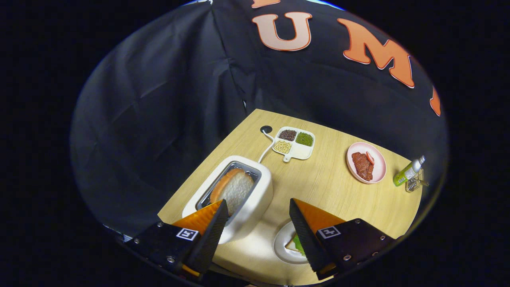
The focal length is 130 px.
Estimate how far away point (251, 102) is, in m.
0.915
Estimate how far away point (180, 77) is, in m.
0.543
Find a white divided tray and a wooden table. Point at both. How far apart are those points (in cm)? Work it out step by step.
White divided tray: at (309, 153), depth ≈ 45.3 cm
Wooden table: at (326, 187), depth ≈ 36.7 cm
Gap across the image ≈ 13.1 cm
Depth gap = 45.3 - 36.7 = 8.6 cm
Total distance = √(gap across the image² + depth gap²) = √(13.1² + 8.6²) = 15.7 cm
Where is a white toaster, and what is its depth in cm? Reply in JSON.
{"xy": [249, 203], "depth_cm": 21.3}
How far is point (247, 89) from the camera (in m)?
0.825
